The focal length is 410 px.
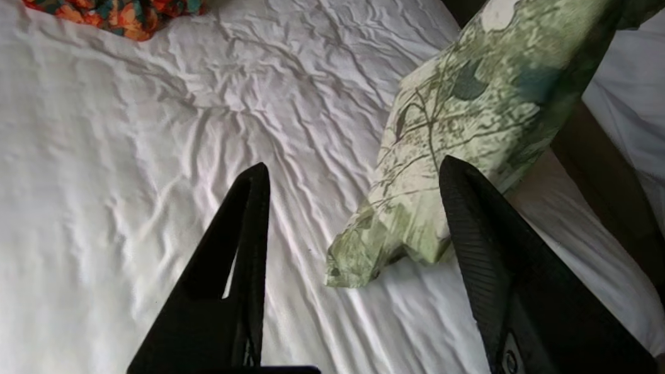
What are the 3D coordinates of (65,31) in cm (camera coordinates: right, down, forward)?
(-54.9, -32.0, 80.7)

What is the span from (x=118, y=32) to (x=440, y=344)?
0.859 meters

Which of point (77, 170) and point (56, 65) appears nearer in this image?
point (77, 170)

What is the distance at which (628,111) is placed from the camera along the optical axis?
1259 millimetres

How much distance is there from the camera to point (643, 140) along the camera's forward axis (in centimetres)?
125.6

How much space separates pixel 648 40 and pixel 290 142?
1.114 metres

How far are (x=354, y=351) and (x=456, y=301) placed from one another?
0.635ft

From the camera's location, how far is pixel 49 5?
80.7cm

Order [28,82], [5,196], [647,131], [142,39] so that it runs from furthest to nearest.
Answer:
[647,131] → [142,39] → [28,82] → [5,196]

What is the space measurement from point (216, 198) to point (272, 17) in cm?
49.0

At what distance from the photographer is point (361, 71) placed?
0.896 meters

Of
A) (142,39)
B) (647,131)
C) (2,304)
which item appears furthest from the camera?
(647,131)

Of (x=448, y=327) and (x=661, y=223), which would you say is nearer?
(x=448, y=327)

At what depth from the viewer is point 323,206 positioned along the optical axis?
72.1 cm

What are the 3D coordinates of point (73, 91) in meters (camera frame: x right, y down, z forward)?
(-0.489, -0.180, 0.741)

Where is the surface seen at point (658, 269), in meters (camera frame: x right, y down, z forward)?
(1.123, 0.284, 1.415)

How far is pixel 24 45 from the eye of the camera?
768 millimetres

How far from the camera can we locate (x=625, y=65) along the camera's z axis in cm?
122.9

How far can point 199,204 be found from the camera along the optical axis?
0.679 metres

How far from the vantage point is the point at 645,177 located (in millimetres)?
1296

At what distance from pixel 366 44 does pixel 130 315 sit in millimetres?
738

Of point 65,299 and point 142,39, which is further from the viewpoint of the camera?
point 142,39

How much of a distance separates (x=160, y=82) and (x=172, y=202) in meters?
0.275
